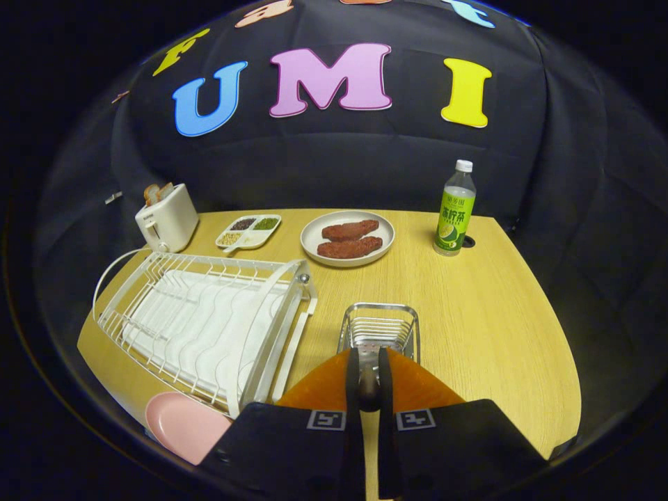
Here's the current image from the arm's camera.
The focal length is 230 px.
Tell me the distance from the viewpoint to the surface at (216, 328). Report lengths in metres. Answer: 0.312 metres.
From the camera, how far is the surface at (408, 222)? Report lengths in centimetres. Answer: 53.4 centimetres.
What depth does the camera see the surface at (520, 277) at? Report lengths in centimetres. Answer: 32.5 centimetres.
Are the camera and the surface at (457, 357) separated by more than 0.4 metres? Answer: No.
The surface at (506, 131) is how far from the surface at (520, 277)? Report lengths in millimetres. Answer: 565 millimetres.
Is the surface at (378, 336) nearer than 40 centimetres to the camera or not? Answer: Yes.
